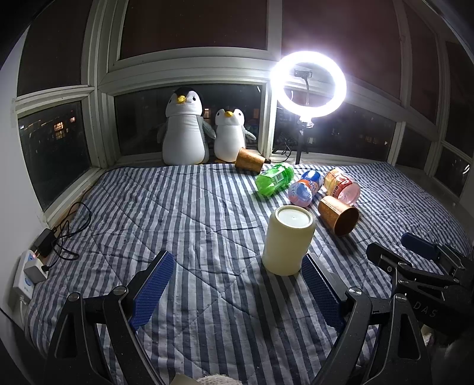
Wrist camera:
[request] The copper cup @ column 339, row 215 is how far from the camera?
Options: 13 inches | 9 inches
[reply] 13 inches
[request] How far off is the copper cup @ column 339, row 215 from the cream cup @ column 287, row 240?
Options: 14 inches | 6 inches
[reply] 6 inches
[request] What's the cream cup @ column 287, row 240's width?
Options: 11 inches | 7 inches | 3 inches | 4 inches
[reply] 3 inches
[request] Estimate the camera's range to the orange-blue bottle @ column 305, row 189.
Options: 17 inches | 33 inches | 66 inches | 131 inches
[reply] 17 inches
[request] What's the as-the-crow-flies distance from the orange-blue bottle @ column 305, row 189 to the green bottle @ column 274, row 180?
Options: 7 inches | 3 inches
[reply] 3 inches
